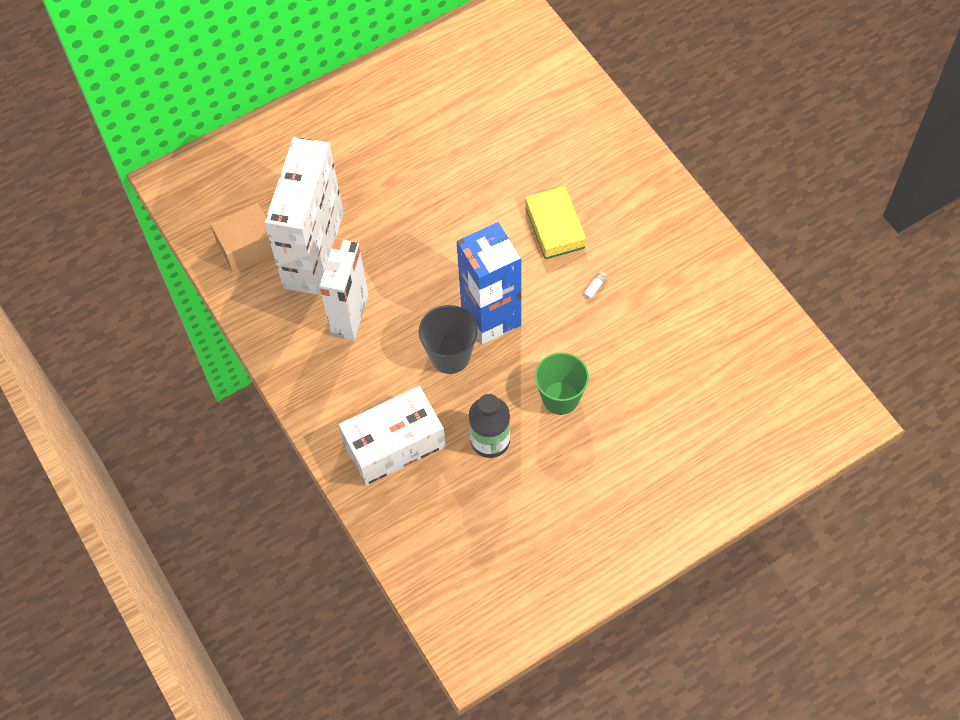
The Euclidean distance from the bottle @ (489, 426) to the sponge @ (555, 222) measures 0.4 meters.
The distance from the camera to point (56, 62) comes out to 3.6 meters.
In camera coordinates, the bottle @ (489, 426) has a depth of 2.1 meters.
The range from the camera to the box @ (304, 215) is 2.2 meters.
